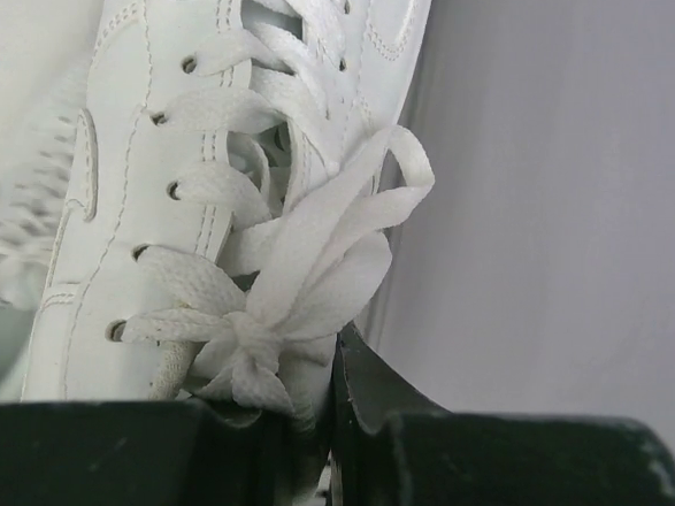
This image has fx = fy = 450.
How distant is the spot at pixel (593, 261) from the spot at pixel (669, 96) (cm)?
9.5
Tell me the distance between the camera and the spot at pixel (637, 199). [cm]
24.5
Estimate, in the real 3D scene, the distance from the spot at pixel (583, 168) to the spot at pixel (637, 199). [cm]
4.3
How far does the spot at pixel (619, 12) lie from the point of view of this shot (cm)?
28.3
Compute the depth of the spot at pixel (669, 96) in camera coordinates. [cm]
24.2
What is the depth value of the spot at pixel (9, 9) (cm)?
31.3
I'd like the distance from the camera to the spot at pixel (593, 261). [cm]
26.1
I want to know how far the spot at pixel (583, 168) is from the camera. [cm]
28.0
